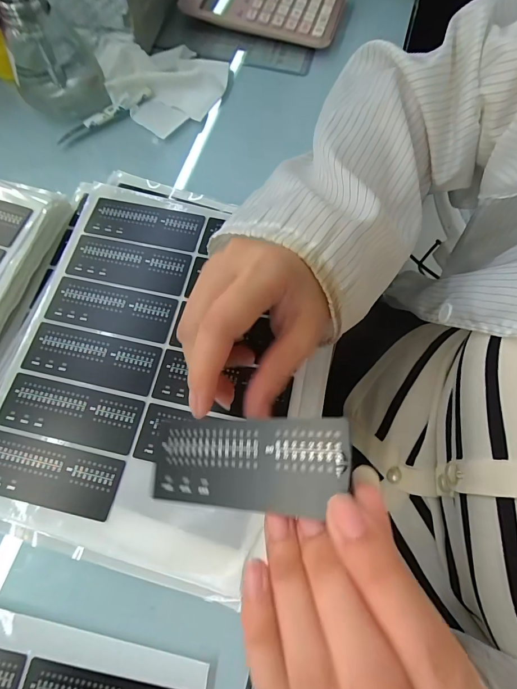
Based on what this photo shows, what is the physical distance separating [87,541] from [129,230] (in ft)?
0.725

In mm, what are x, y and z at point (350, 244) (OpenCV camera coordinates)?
(51, -56, 186)

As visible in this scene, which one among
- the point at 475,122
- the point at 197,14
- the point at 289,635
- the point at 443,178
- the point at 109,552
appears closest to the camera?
the point at 289,635

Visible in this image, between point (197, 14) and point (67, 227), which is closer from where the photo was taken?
point (67, 227)

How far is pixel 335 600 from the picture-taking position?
0.108m

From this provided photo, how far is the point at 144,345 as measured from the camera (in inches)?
9.63

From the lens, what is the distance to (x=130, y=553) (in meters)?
0.207

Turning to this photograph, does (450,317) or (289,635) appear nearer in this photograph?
(289,635)

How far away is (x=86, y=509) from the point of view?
8.40 inches

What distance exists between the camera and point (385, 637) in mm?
101

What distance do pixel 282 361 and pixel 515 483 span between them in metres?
0.158

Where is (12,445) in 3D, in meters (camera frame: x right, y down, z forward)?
(-0.162, 0.065, 0.224)

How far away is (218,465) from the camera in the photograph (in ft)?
0.495

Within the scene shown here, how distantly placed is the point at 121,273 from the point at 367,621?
251 mm

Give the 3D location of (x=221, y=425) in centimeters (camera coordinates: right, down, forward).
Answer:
(-1.7, 3.6, 15.4)

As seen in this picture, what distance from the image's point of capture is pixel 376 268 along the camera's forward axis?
0.222 metres

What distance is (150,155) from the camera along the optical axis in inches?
15.03

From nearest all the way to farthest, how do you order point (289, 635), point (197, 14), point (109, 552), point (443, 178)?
point (289, 635)
point (109, 552)
point (443, 178)
point (197, 14)

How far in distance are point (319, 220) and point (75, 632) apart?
0.929ft

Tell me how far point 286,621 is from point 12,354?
242 millimetres

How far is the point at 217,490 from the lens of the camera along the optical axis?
5.82 inches

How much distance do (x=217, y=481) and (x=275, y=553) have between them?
3.7 cm

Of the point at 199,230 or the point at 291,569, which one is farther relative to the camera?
the point at 199,230
